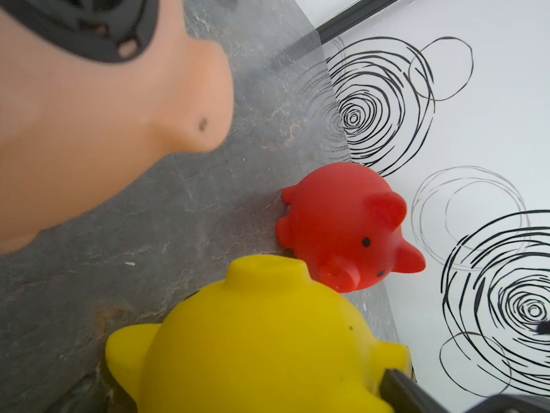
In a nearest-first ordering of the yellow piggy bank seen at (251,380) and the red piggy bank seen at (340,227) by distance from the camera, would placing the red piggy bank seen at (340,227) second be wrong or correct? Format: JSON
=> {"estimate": "correct"}
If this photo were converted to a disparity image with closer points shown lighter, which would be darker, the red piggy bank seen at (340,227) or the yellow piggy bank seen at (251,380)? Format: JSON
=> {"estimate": "the red piggy bank"}
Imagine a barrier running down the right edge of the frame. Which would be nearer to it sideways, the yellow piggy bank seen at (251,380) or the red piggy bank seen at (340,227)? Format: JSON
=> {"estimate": "the red piggy bank"}
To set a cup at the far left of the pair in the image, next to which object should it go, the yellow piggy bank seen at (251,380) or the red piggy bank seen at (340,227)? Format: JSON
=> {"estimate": "the yellow piggy bank"}
